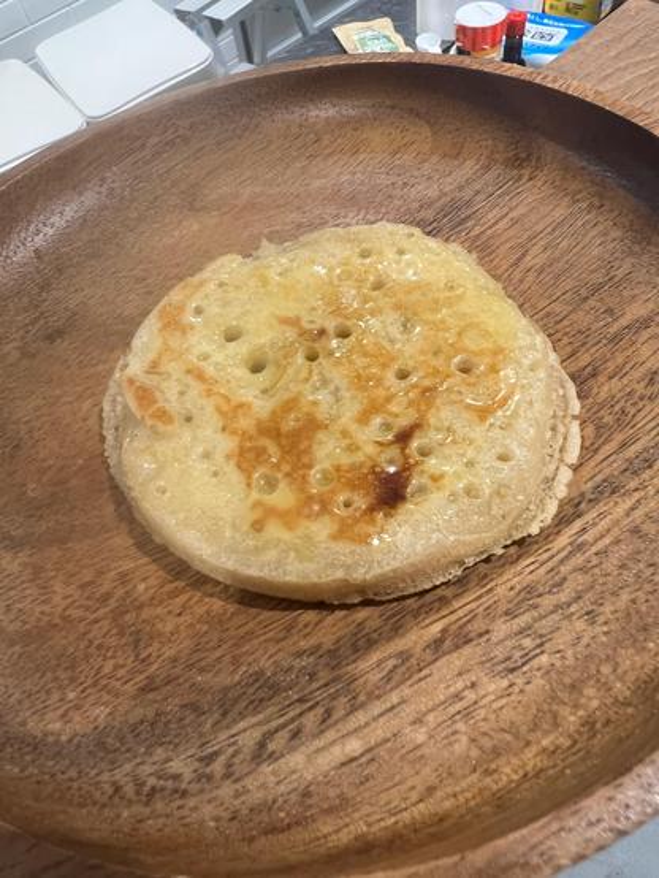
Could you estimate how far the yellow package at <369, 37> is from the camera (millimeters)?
approx. 1885 millimeters
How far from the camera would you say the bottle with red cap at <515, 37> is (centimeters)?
approx. 168.2 centimeters
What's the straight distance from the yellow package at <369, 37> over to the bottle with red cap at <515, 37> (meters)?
approx. 0.289 meters
